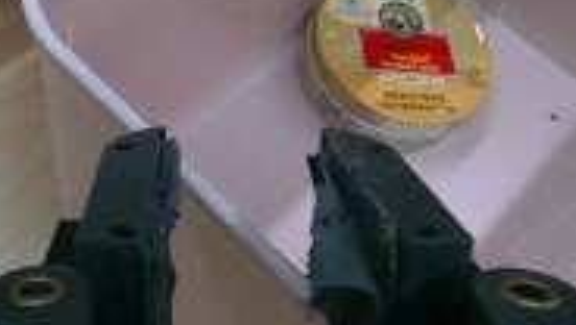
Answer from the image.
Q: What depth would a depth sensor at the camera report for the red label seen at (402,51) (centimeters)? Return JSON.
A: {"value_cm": 26.2}
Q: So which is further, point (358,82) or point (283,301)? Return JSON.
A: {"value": "point (358,82)"}
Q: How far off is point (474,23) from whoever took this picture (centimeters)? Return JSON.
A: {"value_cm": 27.7}
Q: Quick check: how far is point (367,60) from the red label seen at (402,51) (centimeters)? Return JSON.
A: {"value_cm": 1.5}
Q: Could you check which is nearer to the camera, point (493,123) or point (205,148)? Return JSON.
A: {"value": "point (205,148)"}
